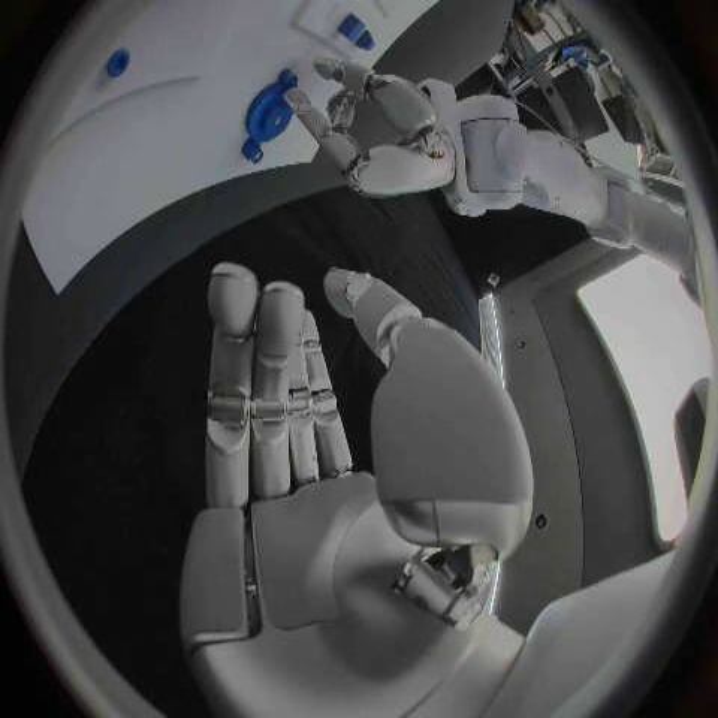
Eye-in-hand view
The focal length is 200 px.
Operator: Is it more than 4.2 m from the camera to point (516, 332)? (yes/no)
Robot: no
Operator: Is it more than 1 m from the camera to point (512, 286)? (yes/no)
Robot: yes
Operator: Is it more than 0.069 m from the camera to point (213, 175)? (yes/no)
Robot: yes
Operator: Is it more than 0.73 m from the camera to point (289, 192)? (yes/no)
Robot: no
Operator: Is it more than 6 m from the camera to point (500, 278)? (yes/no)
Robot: no
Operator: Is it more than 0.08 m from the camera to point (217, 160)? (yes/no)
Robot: yes
